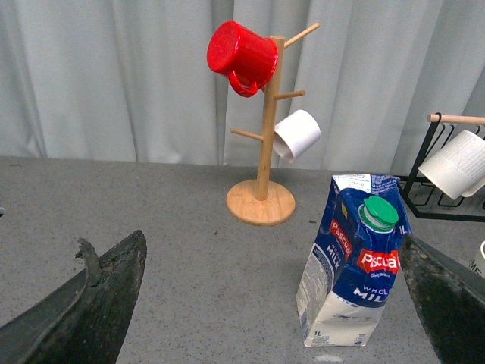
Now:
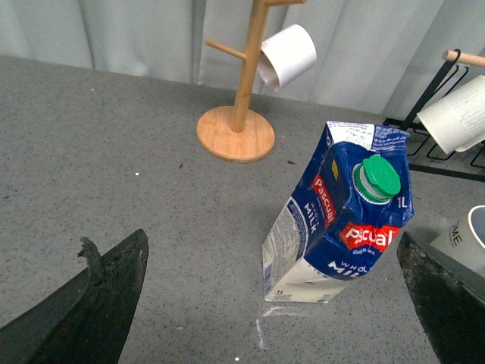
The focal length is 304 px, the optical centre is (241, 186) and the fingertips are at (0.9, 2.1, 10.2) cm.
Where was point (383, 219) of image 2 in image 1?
[390, 245]
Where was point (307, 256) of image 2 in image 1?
[335, 288]
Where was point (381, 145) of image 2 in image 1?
[378, 188]
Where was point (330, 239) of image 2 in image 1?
[350, 267]
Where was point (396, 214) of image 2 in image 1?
[400, 239]
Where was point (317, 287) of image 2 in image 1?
[351, 325]
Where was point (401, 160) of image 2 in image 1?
[395, 198]
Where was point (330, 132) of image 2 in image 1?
[335, 182]
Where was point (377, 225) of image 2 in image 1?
[387, 251]
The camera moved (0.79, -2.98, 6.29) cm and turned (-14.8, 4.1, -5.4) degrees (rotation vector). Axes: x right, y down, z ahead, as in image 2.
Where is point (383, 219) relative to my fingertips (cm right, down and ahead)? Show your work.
Match in image 1: (390, 245)
Lens distortion: small
Corrected for the turn = (390, 245) rotated by (14.8, -4.1, 5.4) degrees = (359, 177)
Parallax in y = 177 - 219 = -42 px
Pixels from centre = 177 - 186 = -9 px
Depth = (focal length × move down - pixels from centre × move ahead) / parallax = (304 × (-2.98) - (-9) × 6.29) / (-42) = (-905.92 - (-56.61)) / (-42) = -849.31 / (-42) = 20.2 cm
Right of the camera = (x - centre x) × depth / focal length = (383 - 241) × 20.2 / 304 = 9.4 cm
Down from the camera = (y - centre y) × depth / focal length = (219 - 186) × 20.2 / 304 = 2.2 cm
From the fingertips = (right, down, depth) - fingertips = (9.4, 2.2, 20.2) - (0.9, 2.1, 10.2) = (8.5, 0.1, 10.0) cm
Would the fingertips close on that exact spot? no
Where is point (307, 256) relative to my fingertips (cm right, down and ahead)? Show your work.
Match in image 1: (335, 288)
Lens distortion: small
Corrected for the turn = (335, 288) rotated by (14.8, -4.1, 5.4) degrees = (302, 212)
Parallax in y = 212 - 256 = -44 px
Pixels from centre = 212 - 186 = 26 px
Depth = (focal length × move down - pixels from centre × move ahead) / parallax = (304 × (-2.98) - 26 × 6.29) / (-44) = (-905.92 - 163.54) / (-44) = -1069.46 / (-44) = 24.3 cm
Right of the camera = (x - centre x) × depth / focal length = (307 - 241) × 24.3 / 304 = 5.3 cm
Down from the camera = (y - centre y) × depth / focal length = (256 - 186) × 24.3 / 304 = 5.6 cm
From the fingertips = (right, down, depth) - fingertips = (5.3, 5.6, 24.3) - (0.9, 2.1, 10.2) = (4.4, 3.5, 14.1) cm
Would the fingertips close on that exact spot? no
